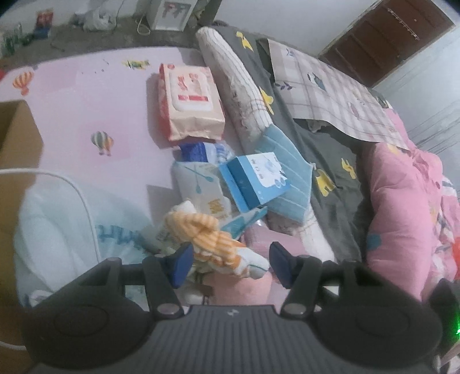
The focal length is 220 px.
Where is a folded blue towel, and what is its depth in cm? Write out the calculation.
Pixel: (287, 170)
Edges: (276, 126), (297, 222)
Size in the image = sqrt((297 - 276)^2 + (222 - 126)^2) = 98 px
True size ≈ 17.3 cm
Depth = focal length * true size / size in the image = 220 * 17.3 / 98 = 38.8 cm
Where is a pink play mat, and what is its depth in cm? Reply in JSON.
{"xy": [86, 95], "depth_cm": 31.3}
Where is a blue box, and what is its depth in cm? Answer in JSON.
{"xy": [254, 179], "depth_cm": 27.7}
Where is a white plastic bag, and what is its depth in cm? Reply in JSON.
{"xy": [72, 218], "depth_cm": 17.1}
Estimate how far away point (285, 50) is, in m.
0.51
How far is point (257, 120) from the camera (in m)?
0.38
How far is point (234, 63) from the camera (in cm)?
39.2
